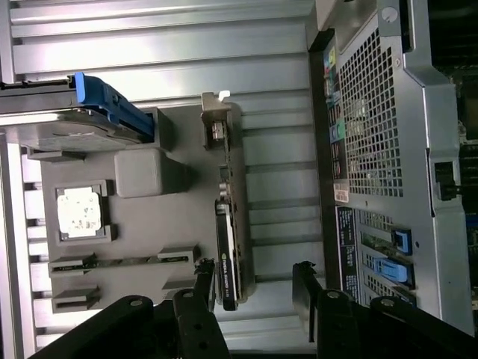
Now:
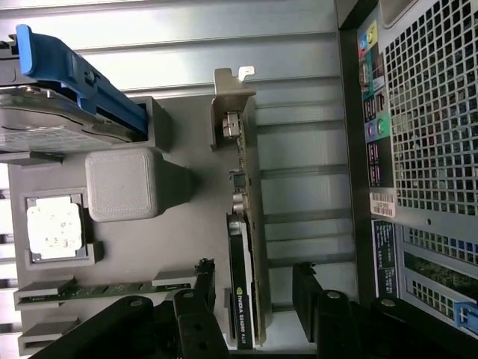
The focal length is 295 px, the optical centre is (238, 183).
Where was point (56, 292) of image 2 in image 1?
[81, 263]
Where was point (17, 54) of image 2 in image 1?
[73, 89]
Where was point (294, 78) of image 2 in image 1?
[273, 90]
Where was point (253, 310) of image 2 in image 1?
[235, 273]
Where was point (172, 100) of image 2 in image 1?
[173, 109]
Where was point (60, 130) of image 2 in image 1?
[90, 135]
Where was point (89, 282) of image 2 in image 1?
[106, 257]
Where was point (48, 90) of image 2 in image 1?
[89, 110]
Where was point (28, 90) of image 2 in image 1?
[78, 110]
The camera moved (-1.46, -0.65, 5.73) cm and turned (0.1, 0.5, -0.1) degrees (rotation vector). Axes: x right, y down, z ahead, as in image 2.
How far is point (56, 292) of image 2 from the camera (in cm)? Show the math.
Same point in image 1: (81, 263)
Lens distortion: small
With the camera's turn undone = (81, 263) rotated by (-0.1, -0.5, 0.1) degrees = (77, 264)
Parallax in y = 264 - 292 = -28 px
Pixels from centre = 264 - 183 = 81 px
Depth = (focal length * move down - pixels from centre * move ahead) / parallax = (295 * (-0.65) - 81 * 5.73) / (-28) = (-191.75 - 464.13) / (-28) = -655.88 / (-28) = 23.4 cm
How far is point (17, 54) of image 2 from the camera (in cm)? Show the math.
Same point in image 1: (73, 89)
Lens distortion: small
With the camera's turn undone = (73, 89) rotated by (-0.1, -0.5, 0.1) degrees = (70, 89)
Parallax in x = 70 - 17 = 53 px
Pixels from centre = 70 - 238 = -168 px
Depth = (focal length * move right - pixels from centre * move ahead) / parallax = (295 * (-1.46) - (-168) * 5.73) / 53 = (-430.7 - (-962.64)) / 53 = 531.94 / 53 = 10.0 cm
